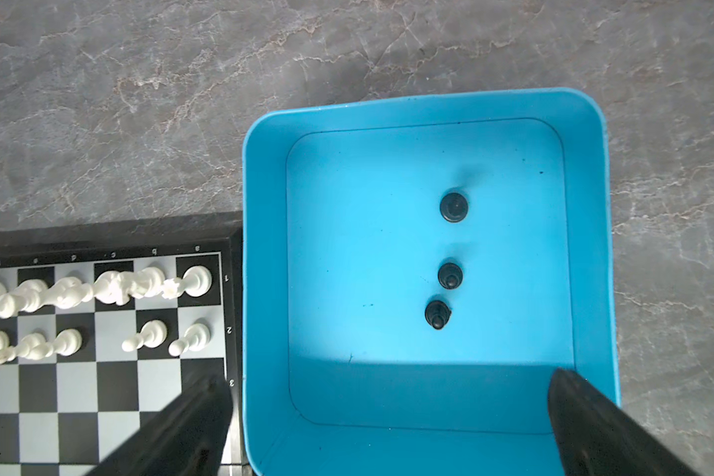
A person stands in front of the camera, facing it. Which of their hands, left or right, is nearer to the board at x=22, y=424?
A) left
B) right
B
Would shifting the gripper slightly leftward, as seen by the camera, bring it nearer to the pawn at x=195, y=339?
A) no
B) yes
B
